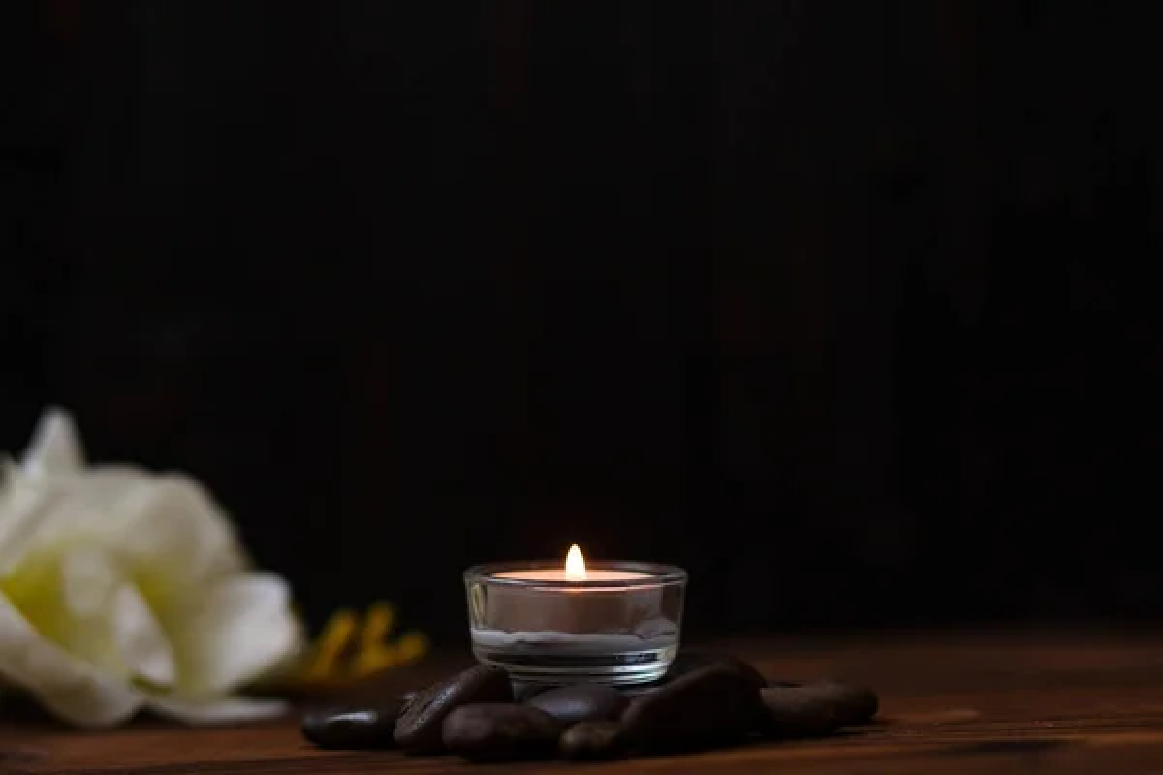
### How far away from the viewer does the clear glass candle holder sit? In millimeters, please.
625

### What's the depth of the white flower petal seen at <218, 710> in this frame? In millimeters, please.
729

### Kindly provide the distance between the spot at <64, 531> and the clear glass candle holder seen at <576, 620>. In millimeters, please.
180

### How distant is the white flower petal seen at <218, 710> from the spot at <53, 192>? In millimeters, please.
314

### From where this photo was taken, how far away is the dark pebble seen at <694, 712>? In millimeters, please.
597

